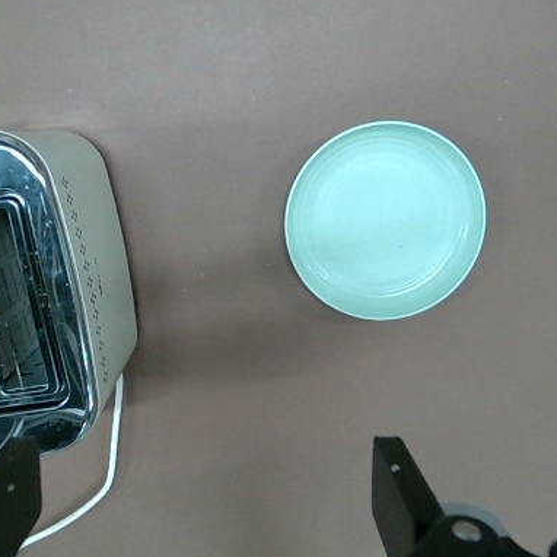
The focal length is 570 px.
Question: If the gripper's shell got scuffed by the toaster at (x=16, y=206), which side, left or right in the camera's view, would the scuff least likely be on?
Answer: right

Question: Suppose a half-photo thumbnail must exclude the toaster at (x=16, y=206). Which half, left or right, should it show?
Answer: right

